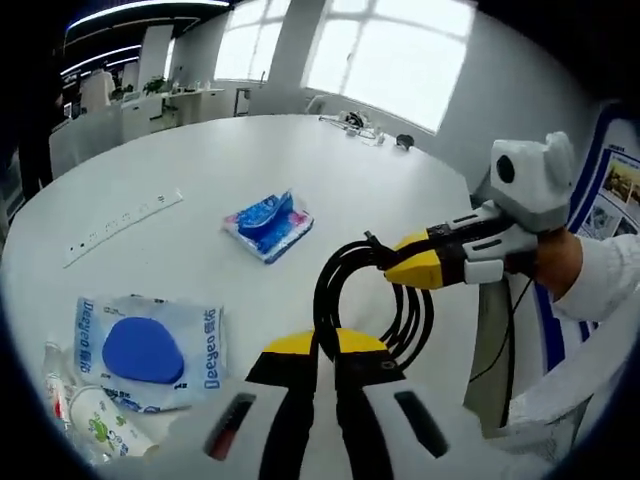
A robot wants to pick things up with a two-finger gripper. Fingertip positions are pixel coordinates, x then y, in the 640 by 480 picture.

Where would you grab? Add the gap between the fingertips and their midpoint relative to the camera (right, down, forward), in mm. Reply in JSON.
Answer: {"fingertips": [[265, 212], [282, 224]], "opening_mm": 38, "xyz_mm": [-84, -32, 332]}

